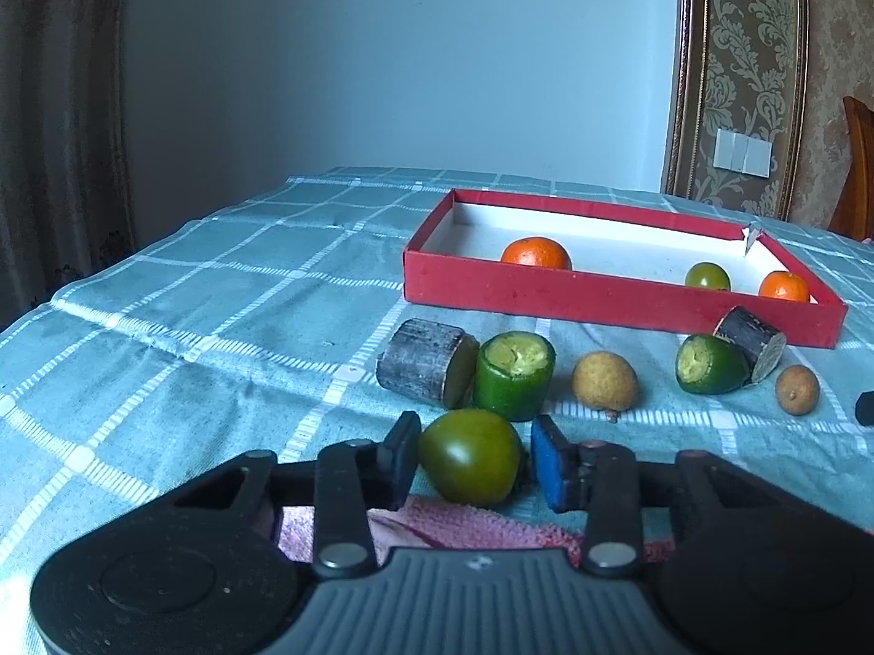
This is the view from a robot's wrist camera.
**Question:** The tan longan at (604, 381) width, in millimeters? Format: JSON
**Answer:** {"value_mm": 31}

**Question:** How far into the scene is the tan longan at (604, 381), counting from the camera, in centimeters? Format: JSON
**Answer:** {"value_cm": 19.0}

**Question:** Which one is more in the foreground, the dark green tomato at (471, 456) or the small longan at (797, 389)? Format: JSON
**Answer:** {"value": "dark green tomato"}

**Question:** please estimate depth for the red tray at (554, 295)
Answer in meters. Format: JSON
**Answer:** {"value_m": 0.268}

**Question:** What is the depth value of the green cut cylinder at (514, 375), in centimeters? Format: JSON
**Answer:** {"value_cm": 18.0}

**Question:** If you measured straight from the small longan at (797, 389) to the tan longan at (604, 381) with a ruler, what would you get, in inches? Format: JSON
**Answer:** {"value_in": 4.3}

